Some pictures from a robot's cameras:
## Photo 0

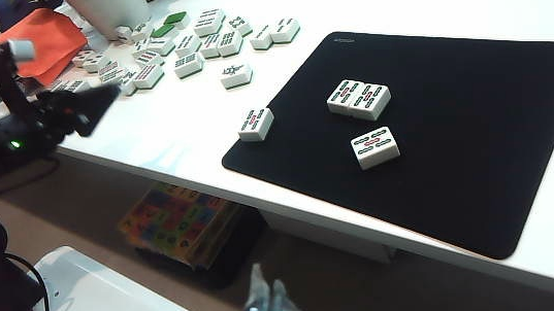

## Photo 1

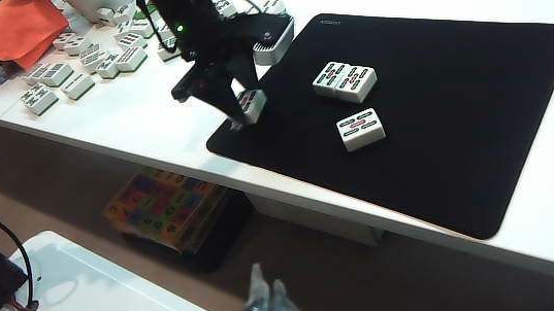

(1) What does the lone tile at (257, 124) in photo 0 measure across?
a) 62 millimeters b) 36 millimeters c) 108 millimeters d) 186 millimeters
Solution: b)
